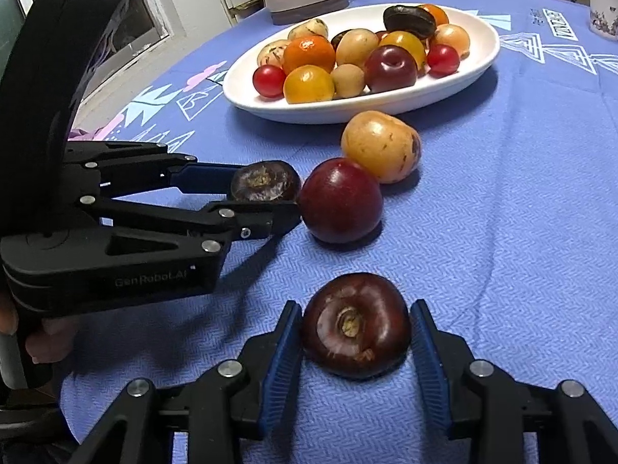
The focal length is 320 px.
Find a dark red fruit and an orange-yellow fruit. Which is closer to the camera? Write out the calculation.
Dark red fruit: pixel (391, 69), depth ≈ 19.3 cm
Orange-yellow fruit: pixel (378, 140), depth ≈ 15.0 cm
Comparison: 15.0 < 19.3
Answer: orange-yellow fruit
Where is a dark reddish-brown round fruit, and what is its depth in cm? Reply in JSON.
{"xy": [355, 332], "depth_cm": 10.8}
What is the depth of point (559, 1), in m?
0.409
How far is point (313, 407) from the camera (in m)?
0.110
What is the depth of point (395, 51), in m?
0.192
